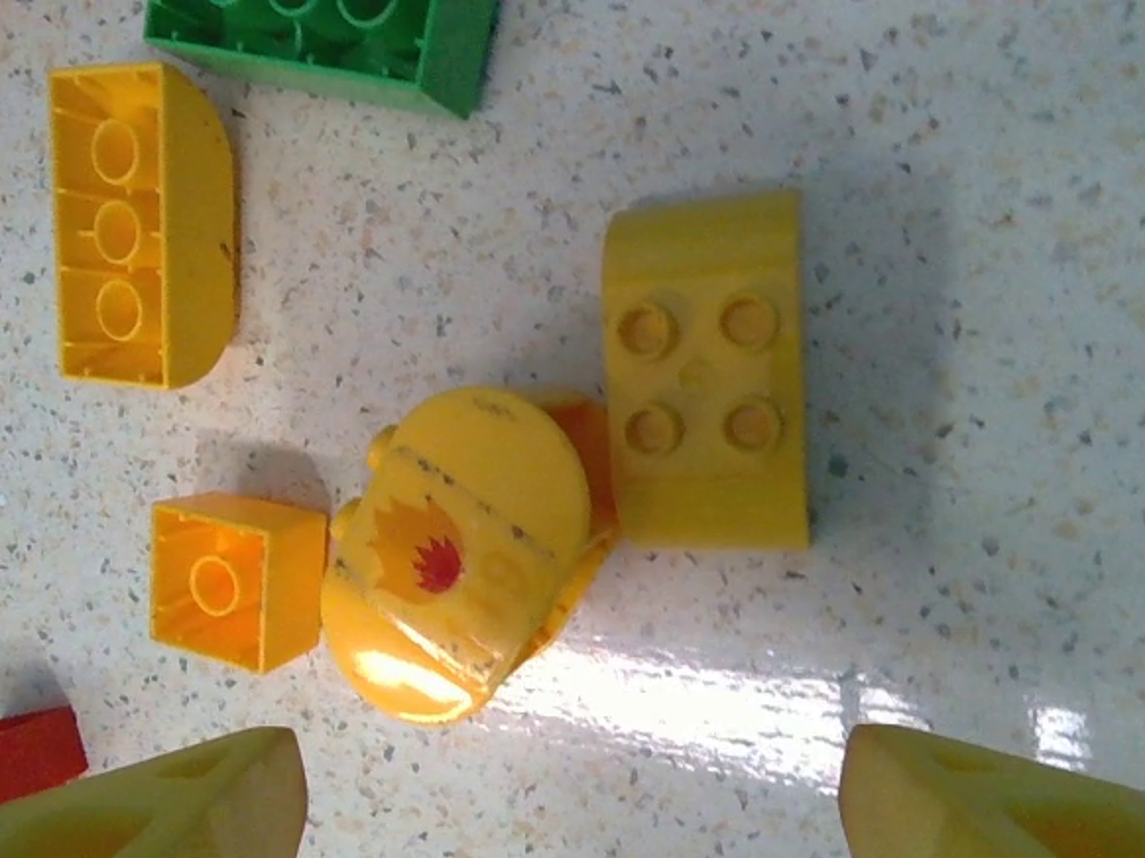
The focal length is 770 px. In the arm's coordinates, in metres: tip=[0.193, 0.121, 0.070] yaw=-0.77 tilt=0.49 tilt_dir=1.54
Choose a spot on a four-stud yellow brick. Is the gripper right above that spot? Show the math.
Four-stud yellow brick: at (709, 376)
Spot straight below the gripper: (676, 627)
Gap right in the picture ≈ 0.010 m
Gap up in the picture ≈ 0.047 m
Picture right, in the arm's axes = (cos(yaw), sin(yaw)) = (cos(-0.77), sin(-0.77)) = (0.718, -0.696)
Picture up, in the arm's axes = (-sin(yaw), cos(yaw)) = (0.696, 0.718)
Move = gap right × picture right + gap up × picture up = 0.010 × (0.718, -0.696) + 0.047 × (0.696, 0.718) = (0.040, 0.027) m
Goal = tip + move = (0.193, 0.121) + (0.040, 0.027) = (0.233, 0.148) m
Distance to move = √(0.040² + 0.027²) = 0.048 m
Lined up (within 0.02 m)? 0.048 ≥ 0.02, so no
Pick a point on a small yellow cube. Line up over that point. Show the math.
Small yellow cube: at (225, 579)
Spot straight below the gripper: (676, 627)
Gap right in the picture ≈ -0.095 m
Gap up in the picture ≈ 0.006 m
Picture right, in the arm's axes = (cos(yaw), sin(yaw)) = (cos(-0.77), sin(-0.77)) = (0.718, -0.696)
Picture up, in the arm's axes = (-sin(yaw), cos(yaw)) = (0.696, 0.718)
Move = gap right × picture right + gap up × picture up = -0.095 × (0.718, -0.696) + 0.006 × (0.696, 0.718) = (-0.064, 0.070) m
Goal = tip + move = (0.193, 0.121) + (-0.064, 0.070) = (0.129, 0.191) m
Distance to move = √((-0.064)² + 0.070²) = 0.095 m
Lined up already (within 0.02 m)? 0.095 ≥ 0.02, so no
